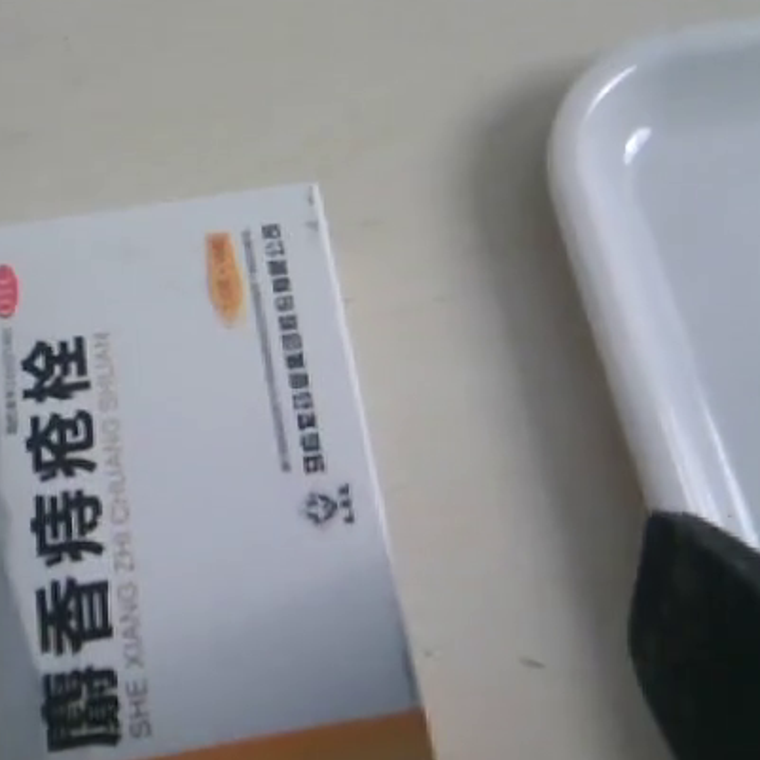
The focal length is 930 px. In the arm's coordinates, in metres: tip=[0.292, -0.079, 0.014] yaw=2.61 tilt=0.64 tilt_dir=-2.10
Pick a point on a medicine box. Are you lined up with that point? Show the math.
Medicine box: at (188, 518)
Spot straight below the gripper: (281, 573)
Error right in the picture: about -0.013 m
Error up in the picture: about 0.007 m
Picture right, in the arm's axes = (cos(yaw), sin(yaw)) = (cos(2.61), sin(2.61)) = (-0.862, 0.507)
Picture up, in the arm's axes = (-sin(yaw), cos(yaw)) = (-0.507, -0.862)
Move = error right * picture right + error up * picture up = -0.013 * (-0.862, 0.507) + 0.007 * (-0.507, -0.862) = (0.008, -0.013) m
Target = tip + move = (0.292, -0.079) + (0.008, -0.013) = (0.300, -0.092) m
Distance to move = sqrt(0.008^2 + (-0.013)^2) = 0.015 m
Lined up (within 0.02 m)? 0.015 < 0.02, so yes
